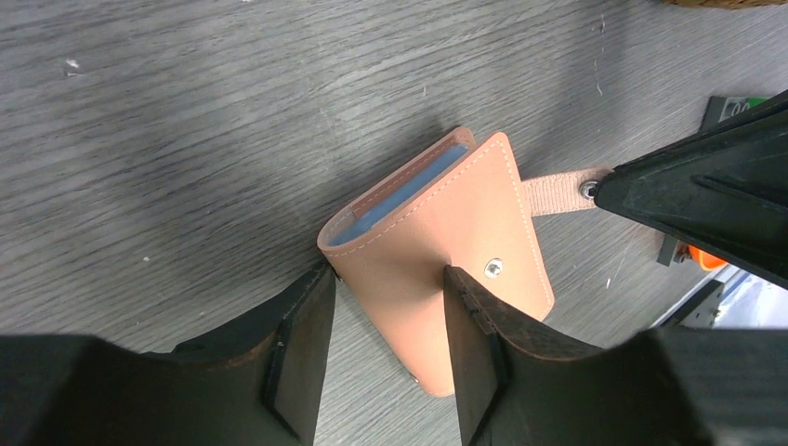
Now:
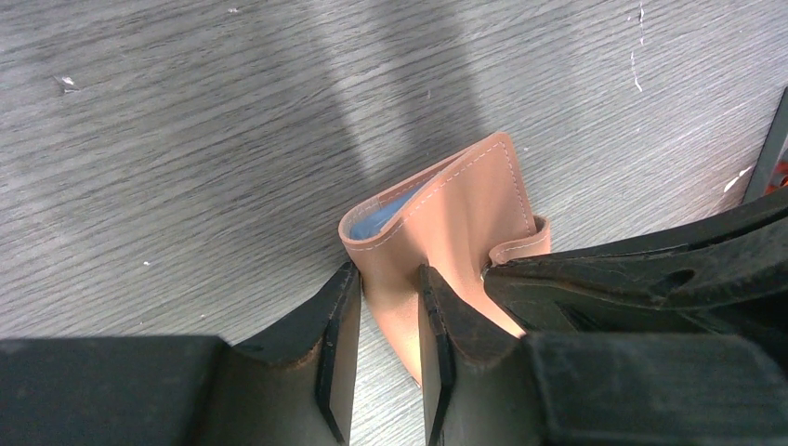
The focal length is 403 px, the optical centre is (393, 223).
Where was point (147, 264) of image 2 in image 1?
[147, 259]
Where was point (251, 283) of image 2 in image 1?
[252, 278]
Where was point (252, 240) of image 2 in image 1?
[255, 233]
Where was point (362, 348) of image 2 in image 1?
[353, 344]
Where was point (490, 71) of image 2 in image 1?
[478, 71]
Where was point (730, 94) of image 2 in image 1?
[670, 100]
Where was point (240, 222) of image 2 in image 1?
[243, 215]
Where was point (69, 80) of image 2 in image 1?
[73, 63]
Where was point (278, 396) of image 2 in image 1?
on the gripper
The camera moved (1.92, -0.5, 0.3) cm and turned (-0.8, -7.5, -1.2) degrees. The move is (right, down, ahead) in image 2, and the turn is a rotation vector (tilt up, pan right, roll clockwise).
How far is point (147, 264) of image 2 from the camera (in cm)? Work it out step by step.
Match in image 1: (147, 259)
Lens distortion: small
Without the rotation = (147, 259) rotated by (0.8, 7.5, 1.2) degrees = (214, 247)
Disparity in x = 214 - 147 = 67 px
Pixels from centre = 214 - 393 = -179 px
Depth = (focal length * move right - pixels from centre * move ahead) / disparity = (403 * 1.92 - (-179) * 0.3) / 67 = (773.76 - (-53.7)) / 67 = 827.46 / 67 = 12.4 cm
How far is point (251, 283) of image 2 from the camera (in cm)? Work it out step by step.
Match in image 1: (252, 278)
Lens distortion: small
Without the rotation = (252, 278) rotated by (0.8, 7.5, 1.2) degrees = (308, 268)
Disparity in x = 308 - 251 = 57 px
Pixels from centre = 308 - 393 = -85 px
Depth = (focal length * move right - pixels from centre * move ahead) / disparity = (403 * 1.92 - (-85) * 0.3) / 57 = (773.76 - (-25.5)) / 57 = 799.26 / 57 = 14.0 cm
